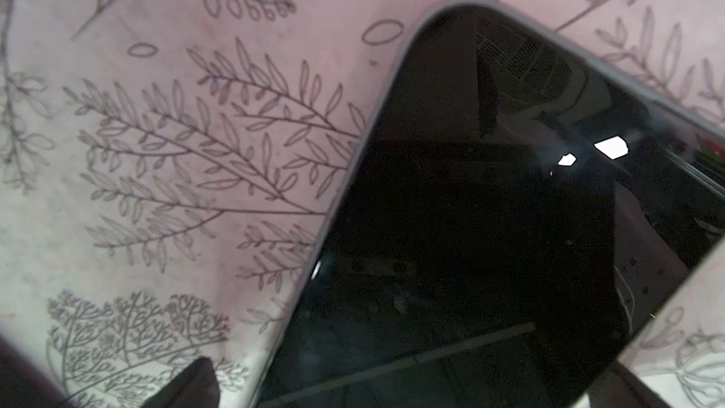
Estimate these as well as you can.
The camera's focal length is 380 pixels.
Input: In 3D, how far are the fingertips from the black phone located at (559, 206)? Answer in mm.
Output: 56
